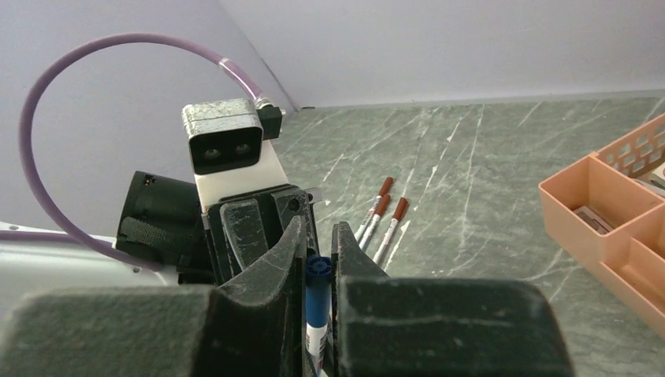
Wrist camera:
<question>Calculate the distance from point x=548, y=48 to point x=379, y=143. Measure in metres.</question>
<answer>0.321 m</answer>
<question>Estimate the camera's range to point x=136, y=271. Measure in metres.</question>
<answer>0.284 m</answer>
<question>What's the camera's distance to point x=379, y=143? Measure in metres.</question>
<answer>0.693 m</answer>
